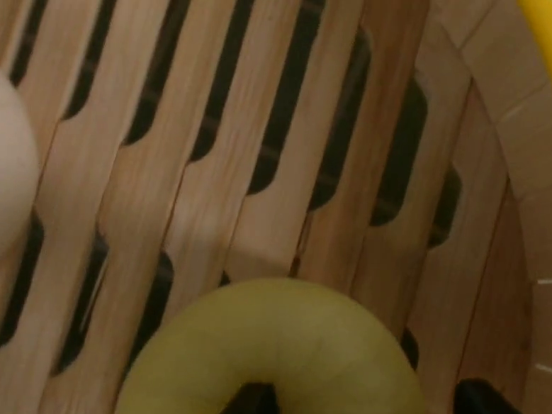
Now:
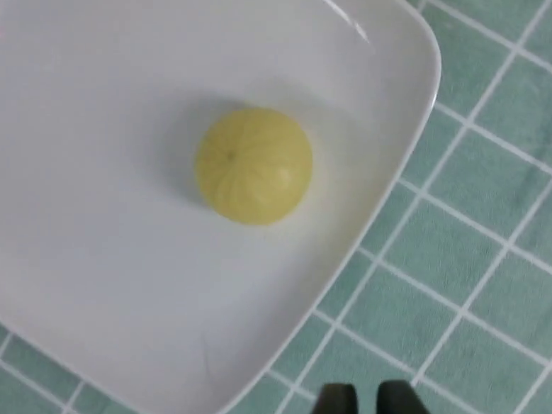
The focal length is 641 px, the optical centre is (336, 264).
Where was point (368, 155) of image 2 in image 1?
out of view
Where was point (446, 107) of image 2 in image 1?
out of view
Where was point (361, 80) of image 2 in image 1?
out of view
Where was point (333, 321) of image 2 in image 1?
out of view
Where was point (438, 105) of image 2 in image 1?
out of view
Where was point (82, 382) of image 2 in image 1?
out of view
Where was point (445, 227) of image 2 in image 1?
out of view
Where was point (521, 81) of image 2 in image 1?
out of view
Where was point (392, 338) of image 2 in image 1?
out of view
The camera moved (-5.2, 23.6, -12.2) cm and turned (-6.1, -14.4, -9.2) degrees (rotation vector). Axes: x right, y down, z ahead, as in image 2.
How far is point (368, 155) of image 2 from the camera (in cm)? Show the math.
In image 1: out of view, so can't triangulate
Depth by eye ≈ 30.8 cm
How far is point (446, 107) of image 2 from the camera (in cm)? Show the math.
In image 1: out of view, so can't triangulate
Depth by eye ≈ 31.3 cm
